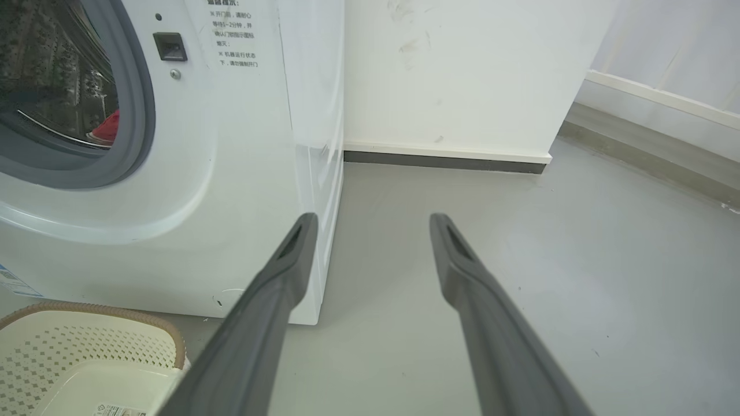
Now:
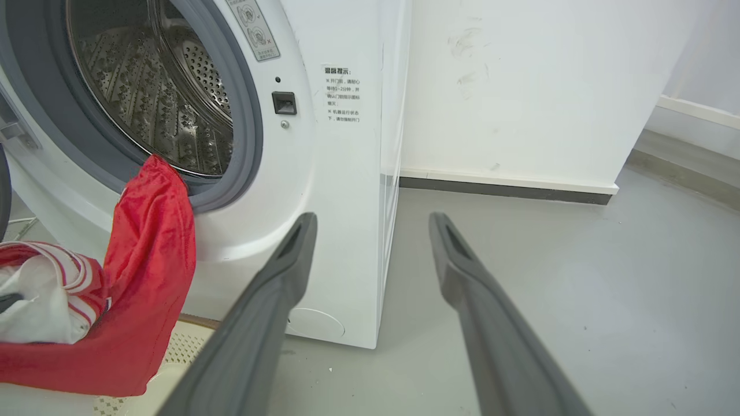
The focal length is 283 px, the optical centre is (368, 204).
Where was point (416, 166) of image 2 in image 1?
[361, 139]
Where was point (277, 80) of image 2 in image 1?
[158, 17]
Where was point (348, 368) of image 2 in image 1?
[290, 347]
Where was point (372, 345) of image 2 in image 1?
[314, 321]
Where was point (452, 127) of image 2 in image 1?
[396, 98]
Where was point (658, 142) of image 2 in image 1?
[587, 114]
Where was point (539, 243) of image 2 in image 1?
[480, 211]
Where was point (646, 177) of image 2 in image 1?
[577, 147]
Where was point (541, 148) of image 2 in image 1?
[482, 119]
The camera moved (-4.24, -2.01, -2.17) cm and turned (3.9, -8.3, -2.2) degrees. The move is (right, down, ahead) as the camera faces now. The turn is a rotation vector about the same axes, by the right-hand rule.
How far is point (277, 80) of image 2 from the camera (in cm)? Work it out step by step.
Match in image 1: (158, 17)
Lens distortion: too large to triangulate
Depth by eye ≈ 27.2 cm
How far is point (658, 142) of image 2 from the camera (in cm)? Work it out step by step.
Match in image 1: (587, 114)
Lens distortion: too large to triangulate
Depth by eye ≈ 115.4 cm
